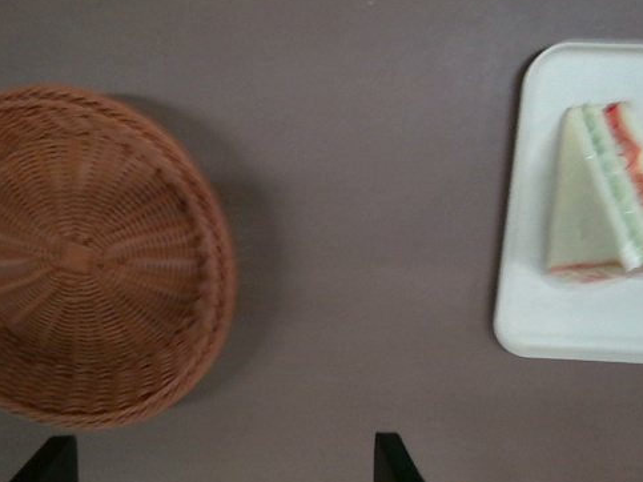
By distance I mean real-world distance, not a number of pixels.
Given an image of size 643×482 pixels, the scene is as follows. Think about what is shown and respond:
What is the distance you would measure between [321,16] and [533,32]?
0.169m

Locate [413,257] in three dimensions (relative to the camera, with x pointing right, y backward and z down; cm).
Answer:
(8.0, -45.9, 1.5)

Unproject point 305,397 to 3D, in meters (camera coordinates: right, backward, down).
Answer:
(-0.016, -0.494, 0.149)

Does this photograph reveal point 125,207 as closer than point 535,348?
Yes

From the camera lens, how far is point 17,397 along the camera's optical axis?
45.2cm

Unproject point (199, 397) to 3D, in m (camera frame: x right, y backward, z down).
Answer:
(-0.119, -0.497, 0.152)

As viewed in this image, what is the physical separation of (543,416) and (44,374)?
467 mm

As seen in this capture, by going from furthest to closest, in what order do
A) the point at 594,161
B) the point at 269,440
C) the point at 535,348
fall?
the point at 269,440 → the point at 535,348 → the point at 594,161

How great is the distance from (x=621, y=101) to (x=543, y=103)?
0.198 ft

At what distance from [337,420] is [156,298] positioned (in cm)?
20.6

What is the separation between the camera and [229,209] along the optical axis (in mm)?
453

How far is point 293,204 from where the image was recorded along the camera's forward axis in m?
0.451

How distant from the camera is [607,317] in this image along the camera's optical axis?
464mm

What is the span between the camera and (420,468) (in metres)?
0.508

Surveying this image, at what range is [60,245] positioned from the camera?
45.3 centimetres

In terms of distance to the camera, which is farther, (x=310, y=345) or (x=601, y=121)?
(x=310, y=345)

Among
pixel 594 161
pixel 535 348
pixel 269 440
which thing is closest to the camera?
pixel 594 161

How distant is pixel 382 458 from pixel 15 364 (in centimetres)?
45.1

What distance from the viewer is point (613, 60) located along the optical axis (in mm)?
414

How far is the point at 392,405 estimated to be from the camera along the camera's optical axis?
19.39 inches

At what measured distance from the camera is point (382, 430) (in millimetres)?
500

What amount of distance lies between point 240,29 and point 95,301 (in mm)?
272

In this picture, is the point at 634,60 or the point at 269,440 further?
the point at 269,440
